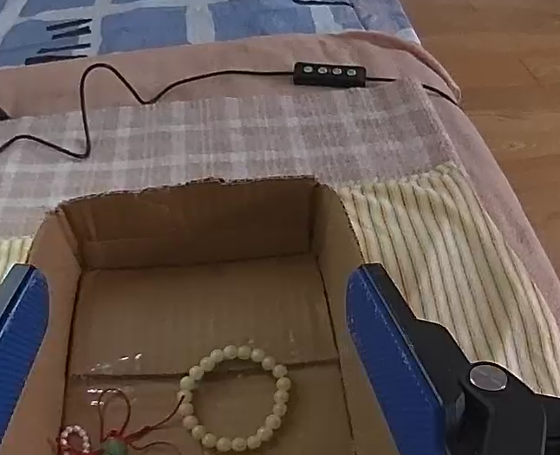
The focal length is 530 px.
**Would the spot at pixel [91, 228] be farther from the viewpoint than the spot at pixel [363, 171]? True or false?**
false

**Depth check: is the spot at pixel [519, 56] in front of the spot at pixel [386, 310] from the camera's point of view? True or false?**
false

**Tell me how far into the scene the spot at pixel [254, 355] sits, measured from the camera. (in centimetres)**
29.0 centimeters

**Give the 3D distance separating the spot at pixel [100, 246] and the spot at pixel [254, 355]. (in centimetres)**
11.9 centimeters

**Please report the distance between the lens and the spot at pixel [505, 308]. (in centimetres)**
31.3 centimeters

**Say the depth of the spot at pixel [100, 246]. (in centimetres)**
32.3 centimeters

